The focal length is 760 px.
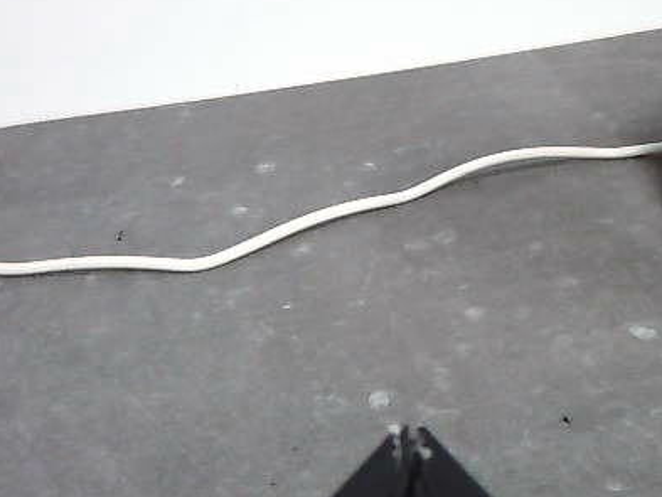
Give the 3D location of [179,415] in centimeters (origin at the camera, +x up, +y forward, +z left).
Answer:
(-7.4, 34.1, 6.6)

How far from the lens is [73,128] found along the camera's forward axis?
73.7 centimetres

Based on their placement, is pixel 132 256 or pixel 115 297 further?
pixel 132 256

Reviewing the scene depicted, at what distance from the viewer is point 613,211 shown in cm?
43.9

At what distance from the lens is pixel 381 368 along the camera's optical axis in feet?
1.13

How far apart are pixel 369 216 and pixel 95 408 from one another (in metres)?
0.21

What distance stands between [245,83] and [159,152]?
15.7cm

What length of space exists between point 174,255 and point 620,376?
0.28 meters

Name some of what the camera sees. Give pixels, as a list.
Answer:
- white power cord [282, 231]

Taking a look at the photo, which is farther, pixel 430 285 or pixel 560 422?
pixel 430 285

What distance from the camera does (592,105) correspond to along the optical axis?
60.0 cm

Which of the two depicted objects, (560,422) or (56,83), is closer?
(560,422)

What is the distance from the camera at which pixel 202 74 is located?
76.1 cm

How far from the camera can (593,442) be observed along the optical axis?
0.925 ft

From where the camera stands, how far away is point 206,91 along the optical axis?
0.77m

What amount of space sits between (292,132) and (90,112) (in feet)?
0.76

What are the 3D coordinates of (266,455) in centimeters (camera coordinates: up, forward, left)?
(-8.4, 30.9, 2.6)

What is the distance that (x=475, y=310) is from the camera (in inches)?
14.72
